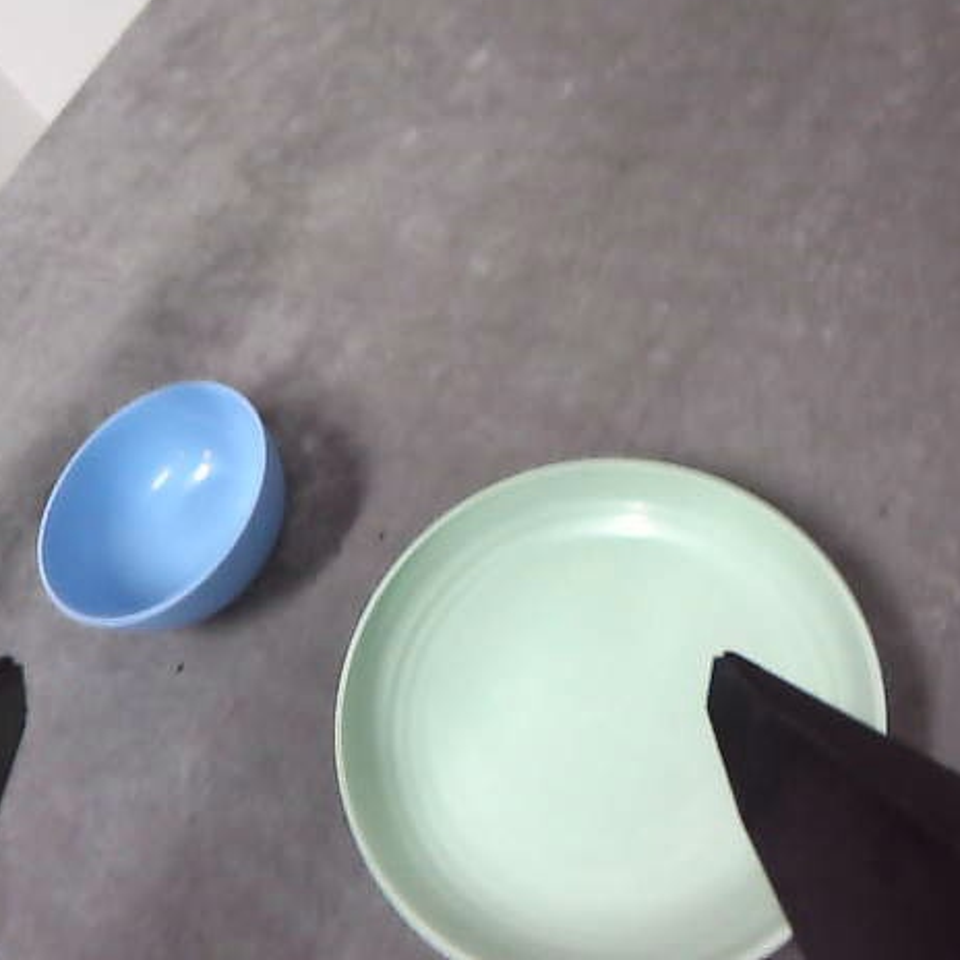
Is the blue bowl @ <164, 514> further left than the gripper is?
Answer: Yes
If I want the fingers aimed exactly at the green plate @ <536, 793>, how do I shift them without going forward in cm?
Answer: Right: 6.4 centimetres, down: 17.3 centimetres
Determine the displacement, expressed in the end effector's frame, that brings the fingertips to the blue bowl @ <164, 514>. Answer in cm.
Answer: Left: 11.2 centimetres, down: 14.3 centimetres, forward: 36.9 centimetres
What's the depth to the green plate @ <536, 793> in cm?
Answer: 35.4 centimetres
